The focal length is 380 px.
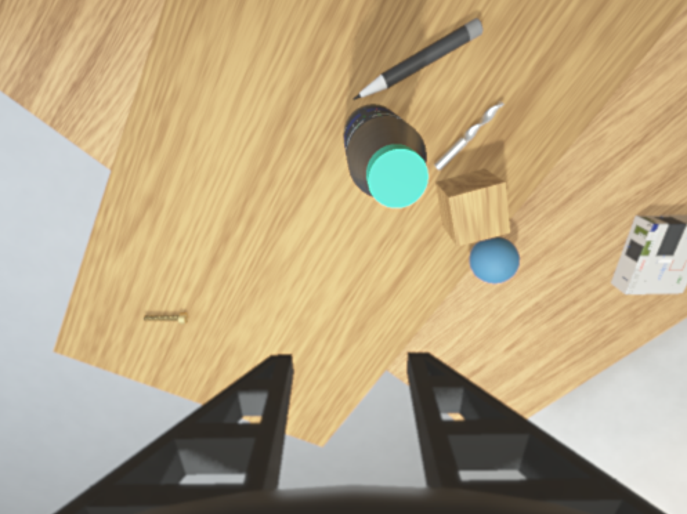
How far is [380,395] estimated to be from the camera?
1.421 m

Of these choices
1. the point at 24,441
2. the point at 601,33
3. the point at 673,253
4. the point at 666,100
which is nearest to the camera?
the point at 601,33

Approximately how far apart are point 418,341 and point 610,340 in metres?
0.214

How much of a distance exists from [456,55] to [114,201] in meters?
0.304

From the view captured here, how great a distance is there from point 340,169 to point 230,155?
0.092 metres

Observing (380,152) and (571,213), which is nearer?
(380,152)

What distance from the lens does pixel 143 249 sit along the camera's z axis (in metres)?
0.350

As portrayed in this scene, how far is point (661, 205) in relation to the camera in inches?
13.68

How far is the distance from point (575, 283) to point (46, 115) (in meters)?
0.493

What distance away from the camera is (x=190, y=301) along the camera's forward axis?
377 millimetres

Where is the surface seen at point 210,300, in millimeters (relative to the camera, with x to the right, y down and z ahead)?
(-131, 43, 377)

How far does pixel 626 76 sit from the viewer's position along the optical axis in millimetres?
296

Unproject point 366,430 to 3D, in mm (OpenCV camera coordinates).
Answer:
(93, 687, 1504)

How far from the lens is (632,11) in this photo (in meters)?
0.276

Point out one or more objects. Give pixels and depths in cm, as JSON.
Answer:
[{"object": "bottle", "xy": [391, 163], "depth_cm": 18.6}, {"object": "block", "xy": [473, 206], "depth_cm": 29.5}, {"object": "bolt", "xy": [167, 318], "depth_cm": 37.5}, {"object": "box", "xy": [658, 254], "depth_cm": 34.5}, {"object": "ball", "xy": [494, 260], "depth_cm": 32.1}, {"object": "marker", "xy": [425, 57], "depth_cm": 27.5}]

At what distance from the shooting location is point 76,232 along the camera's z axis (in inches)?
42.97

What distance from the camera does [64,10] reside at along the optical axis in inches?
10.53

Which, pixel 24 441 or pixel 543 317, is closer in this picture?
pixel 543 317
